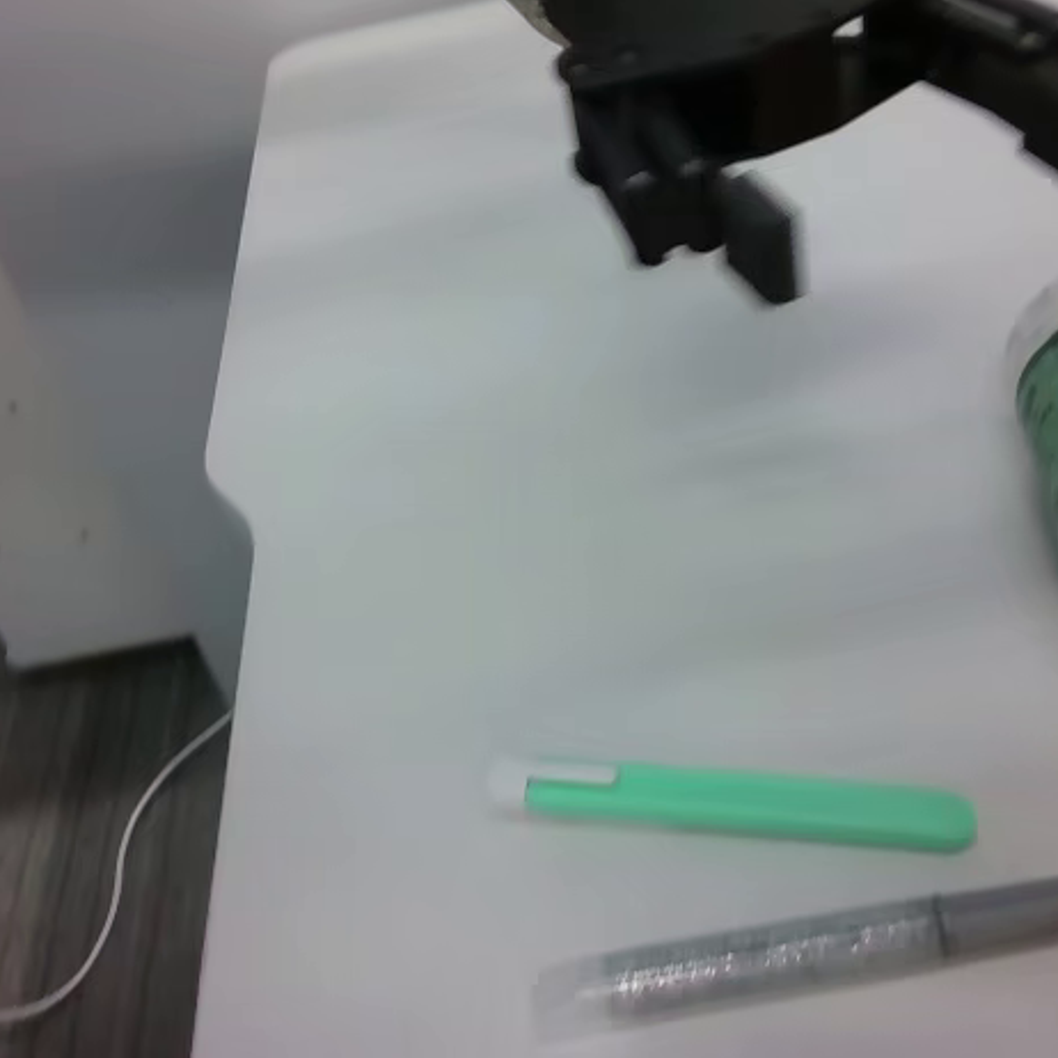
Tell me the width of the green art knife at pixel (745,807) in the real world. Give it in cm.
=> 1.7 cm
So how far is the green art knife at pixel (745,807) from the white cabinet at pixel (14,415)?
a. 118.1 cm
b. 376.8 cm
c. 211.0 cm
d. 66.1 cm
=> a
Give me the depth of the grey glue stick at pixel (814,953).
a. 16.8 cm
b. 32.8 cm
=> b
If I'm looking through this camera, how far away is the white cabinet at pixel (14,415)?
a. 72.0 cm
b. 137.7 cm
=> b
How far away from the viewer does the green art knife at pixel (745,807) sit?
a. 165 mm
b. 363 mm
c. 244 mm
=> b
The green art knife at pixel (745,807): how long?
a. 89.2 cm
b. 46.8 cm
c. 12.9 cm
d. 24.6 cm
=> c
